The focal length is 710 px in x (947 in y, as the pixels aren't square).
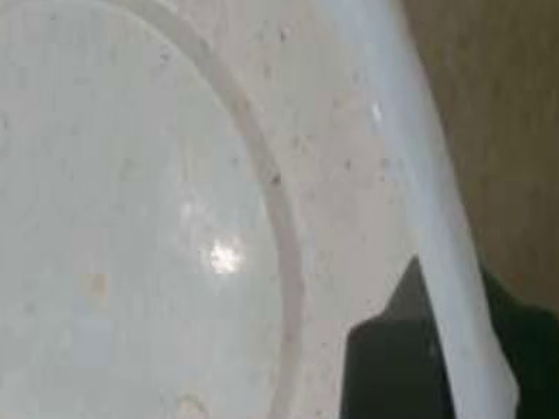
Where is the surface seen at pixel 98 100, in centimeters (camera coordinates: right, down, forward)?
(-4.4, -2.0, 18.5)

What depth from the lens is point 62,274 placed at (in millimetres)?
197

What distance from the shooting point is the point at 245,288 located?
6.91 inches

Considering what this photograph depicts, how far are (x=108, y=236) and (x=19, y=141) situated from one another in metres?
0.031

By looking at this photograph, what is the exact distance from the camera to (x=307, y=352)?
0.172m

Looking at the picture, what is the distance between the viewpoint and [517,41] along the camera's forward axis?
2.358 ft

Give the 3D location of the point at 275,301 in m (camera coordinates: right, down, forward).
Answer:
(0.000, 0.017, 0.173)

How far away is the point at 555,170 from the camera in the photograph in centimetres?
71.1

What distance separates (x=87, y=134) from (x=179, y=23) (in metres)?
0.034

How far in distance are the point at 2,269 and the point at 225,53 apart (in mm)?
82

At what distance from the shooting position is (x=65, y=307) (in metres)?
0.198

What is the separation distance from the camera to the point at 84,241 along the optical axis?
193mm

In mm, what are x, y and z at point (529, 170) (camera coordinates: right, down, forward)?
(270, -32, 725)

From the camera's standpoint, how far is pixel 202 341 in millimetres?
182

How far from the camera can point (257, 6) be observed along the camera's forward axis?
0.164m
